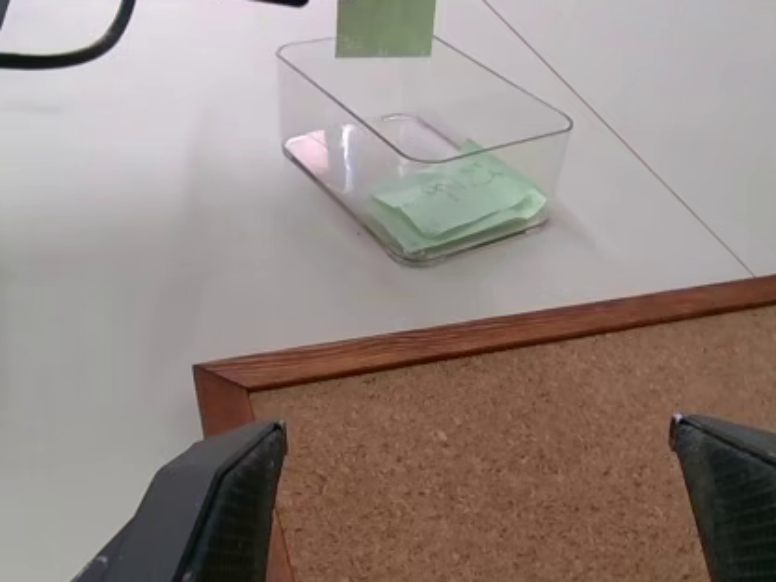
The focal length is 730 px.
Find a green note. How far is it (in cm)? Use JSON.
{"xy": [386, 21], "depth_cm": 34.2}
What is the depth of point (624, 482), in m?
0.244
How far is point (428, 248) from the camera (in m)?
0.339
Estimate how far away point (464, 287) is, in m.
0.330
